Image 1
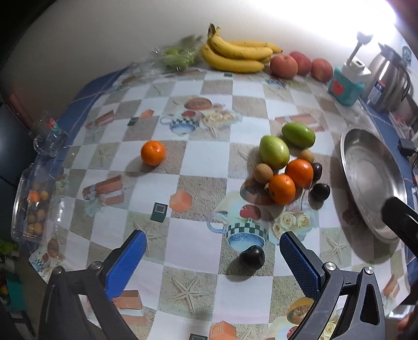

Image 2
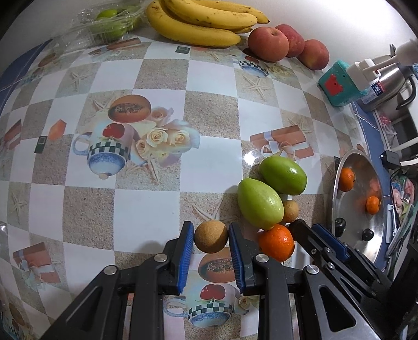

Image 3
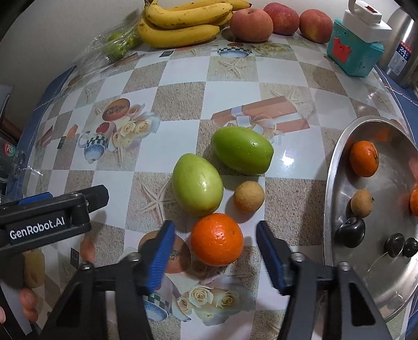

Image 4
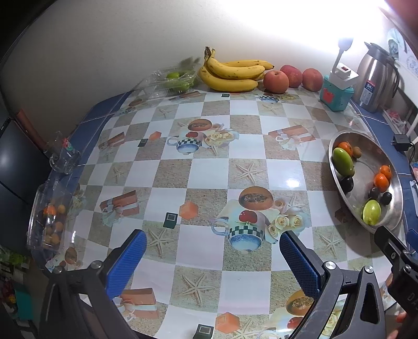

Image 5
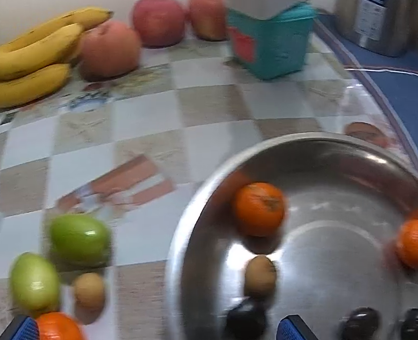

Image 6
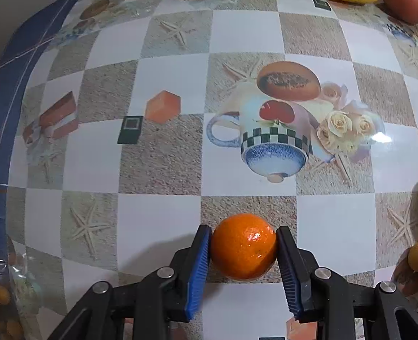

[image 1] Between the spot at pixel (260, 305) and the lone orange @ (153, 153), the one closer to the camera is the spot at pixel (260, 305).
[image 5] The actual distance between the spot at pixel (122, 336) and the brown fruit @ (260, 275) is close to 4 inches.
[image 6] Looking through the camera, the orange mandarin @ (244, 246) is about 4 inches away.
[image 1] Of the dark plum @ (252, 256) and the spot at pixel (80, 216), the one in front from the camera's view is the dark plum @ (252, 256).
